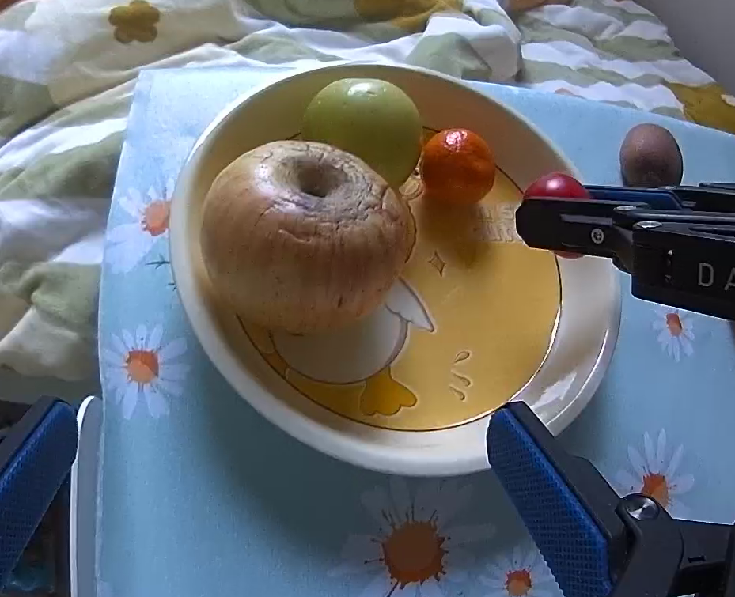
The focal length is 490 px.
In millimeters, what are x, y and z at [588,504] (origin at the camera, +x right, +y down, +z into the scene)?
(42, 38, 77)

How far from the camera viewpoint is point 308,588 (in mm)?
160

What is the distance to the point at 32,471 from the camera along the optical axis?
0.248 ft

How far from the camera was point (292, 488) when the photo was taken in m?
0.176

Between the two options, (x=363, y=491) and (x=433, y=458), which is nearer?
(x=433, y=458)

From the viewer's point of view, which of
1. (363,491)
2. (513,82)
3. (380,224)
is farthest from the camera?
(513,82)

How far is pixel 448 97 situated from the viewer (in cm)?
24.7

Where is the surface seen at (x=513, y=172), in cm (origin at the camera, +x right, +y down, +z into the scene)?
(8.2, -6.7, 25.4)

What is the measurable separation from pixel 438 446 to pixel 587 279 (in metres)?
0.113

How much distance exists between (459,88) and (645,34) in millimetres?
859

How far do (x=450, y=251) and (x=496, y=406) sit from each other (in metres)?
0.076

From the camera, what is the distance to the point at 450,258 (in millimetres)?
229

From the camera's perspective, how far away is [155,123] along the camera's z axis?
23.4 cm

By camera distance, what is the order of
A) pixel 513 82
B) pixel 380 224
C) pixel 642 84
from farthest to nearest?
pixel 642 84
pixel 513 82
pixel 380 224

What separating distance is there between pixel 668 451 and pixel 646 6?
1344mm

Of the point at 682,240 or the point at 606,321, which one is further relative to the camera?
the point at 606,321

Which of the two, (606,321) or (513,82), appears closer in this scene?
(606,321)

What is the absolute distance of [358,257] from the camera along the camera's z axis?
0.148 m

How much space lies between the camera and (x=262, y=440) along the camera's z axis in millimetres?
181

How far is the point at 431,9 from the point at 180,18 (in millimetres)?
345

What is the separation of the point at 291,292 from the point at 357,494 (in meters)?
0.088

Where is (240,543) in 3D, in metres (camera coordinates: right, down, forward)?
(-0.044, 0.093, 0.162)

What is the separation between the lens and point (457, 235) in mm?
235
